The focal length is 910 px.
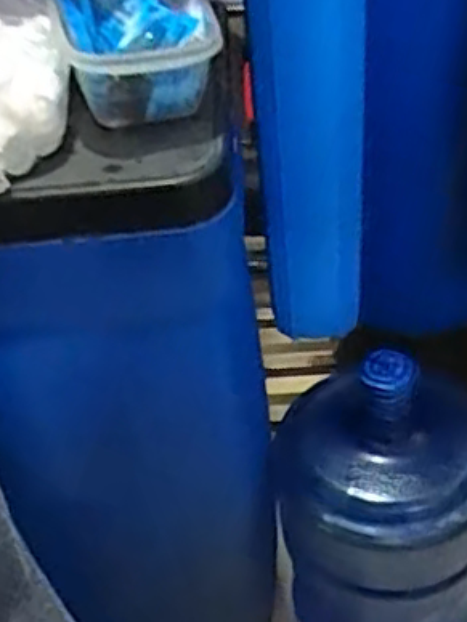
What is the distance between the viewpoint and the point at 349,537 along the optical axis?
93.7cm

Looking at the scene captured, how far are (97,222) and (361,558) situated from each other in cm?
48.4

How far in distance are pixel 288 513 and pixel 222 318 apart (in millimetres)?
295

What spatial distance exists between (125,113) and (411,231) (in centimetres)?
101.0

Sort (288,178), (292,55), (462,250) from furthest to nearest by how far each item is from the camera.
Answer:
(462,250) > (288,178) > (292,55)

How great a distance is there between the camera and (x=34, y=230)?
2.293ft

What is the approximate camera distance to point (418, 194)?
1.608m

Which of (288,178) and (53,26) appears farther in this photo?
(288,178)

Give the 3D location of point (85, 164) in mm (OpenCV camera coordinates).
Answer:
(-109, -108, 682)

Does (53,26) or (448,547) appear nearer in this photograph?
(53,26)

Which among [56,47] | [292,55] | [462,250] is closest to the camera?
[56,47]

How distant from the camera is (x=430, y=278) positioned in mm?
1549

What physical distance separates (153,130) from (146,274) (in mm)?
110

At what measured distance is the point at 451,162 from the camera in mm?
1493

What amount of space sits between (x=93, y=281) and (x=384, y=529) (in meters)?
0.421

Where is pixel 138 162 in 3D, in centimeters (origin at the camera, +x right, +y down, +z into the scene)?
(-7.0, -11.0, 68.2)

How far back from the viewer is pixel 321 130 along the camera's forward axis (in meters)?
0.875

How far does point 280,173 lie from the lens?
3.031ft

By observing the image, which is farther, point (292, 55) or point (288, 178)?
point (288, 178)

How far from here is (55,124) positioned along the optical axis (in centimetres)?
67.4

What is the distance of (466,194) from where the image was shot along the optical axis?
59.10 inches

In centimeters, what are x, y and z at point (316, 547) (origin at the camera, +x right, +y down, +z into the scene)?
(8.9, 25.2, 96.6)

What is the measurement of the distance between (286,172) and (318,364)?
0.604 m
